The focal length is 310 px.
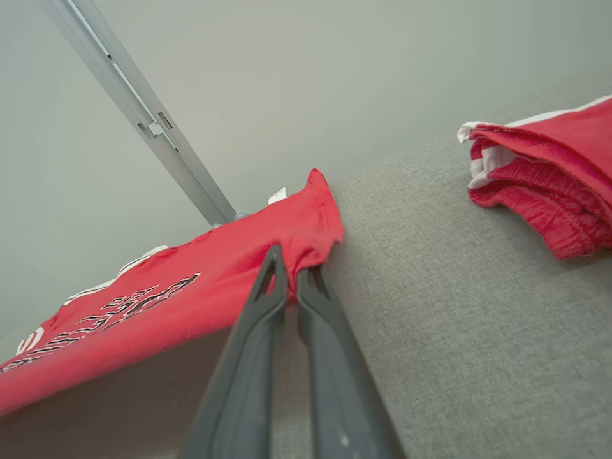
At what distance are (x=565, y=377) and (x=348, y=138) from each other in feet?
1.83

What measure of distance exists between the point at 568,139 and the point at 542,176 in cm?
2.6

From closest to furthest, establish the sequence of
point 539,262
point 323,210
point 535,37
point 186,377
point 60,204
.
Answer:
point 539,262 < point 186,377 < point 323,210 < point 535,37 < point 60,204

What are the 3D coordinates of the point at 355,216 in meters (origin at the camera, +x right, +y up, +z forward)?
(0.045, 0.012, 0.292)

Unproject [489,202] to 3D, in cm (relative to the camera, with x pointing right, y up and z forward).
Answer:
(12.5, 1.8, 22.3)

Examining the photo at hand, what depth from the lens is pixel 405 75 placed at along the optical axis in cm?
58.6

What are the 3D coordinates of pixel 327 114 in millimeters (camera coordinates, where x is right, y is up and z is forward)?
(42, 222, 611)

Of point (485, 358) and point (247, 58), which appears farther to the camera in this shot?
point (247, 58)

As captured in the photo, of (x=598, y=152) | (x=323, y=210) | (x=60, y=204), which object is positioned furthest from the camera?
(x=60, y=204)

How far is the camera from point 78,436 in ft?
0.72

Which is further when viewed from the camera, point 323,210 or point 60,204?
point 60,204

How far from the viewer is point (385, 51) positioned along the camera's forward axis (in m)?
0.56

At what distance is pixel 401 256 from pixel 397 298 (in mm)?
36

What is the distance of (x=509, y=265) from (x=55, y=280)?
98.8cm

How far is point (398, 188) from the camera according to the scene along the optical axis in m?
0.30

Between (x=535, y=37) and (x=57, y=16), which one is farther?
(x=535, y=37)

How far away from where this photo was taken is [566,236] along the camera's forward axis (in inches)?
6.40

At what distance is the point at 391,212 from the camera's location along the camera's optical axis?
0.28 meters

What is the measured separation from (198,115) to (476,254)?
54.8 centimetres

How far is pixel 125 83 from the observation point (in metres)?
0.55

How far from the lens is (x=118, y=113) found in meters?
0.57

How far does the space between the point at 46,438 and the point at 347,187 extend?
357mm

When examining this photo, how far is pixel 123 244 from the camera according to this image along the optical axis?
736mm
